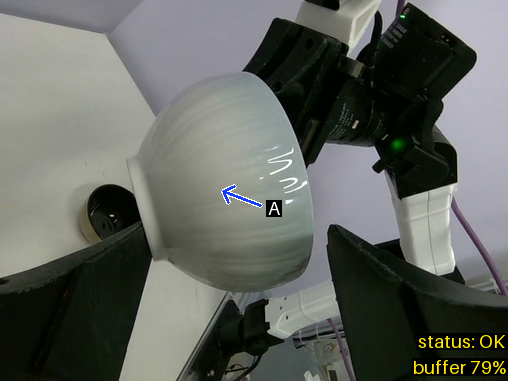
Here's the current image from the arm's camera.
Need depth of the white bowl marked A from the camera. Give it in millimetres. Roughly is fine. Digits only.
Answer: 118
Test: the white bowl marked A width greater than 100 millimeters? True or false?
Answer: False
